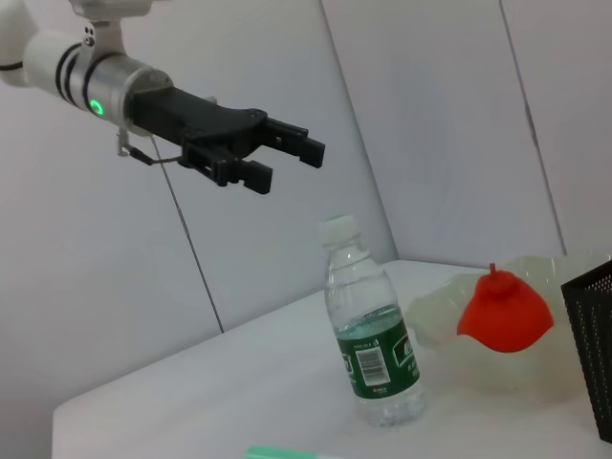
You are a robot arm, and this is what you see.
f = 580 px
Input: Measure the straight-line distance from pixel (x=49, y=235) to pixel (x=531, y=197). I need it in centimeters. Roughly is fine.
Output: 65 cm
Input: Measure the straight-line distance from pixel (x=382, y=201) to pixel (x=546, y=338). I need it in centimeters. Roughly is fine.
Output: 61 cm
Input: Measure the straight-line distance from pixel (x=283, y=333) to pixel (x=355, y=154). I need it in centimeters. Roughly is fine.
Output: 37 cm
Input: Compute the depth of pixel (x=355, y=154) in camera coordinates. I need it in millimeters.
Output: 1028 mm
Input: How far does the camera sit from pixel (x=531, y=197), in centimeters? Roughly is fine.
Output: 70 cm
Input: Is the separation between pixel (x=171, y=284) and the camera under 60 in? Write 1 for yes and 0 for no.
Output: 1
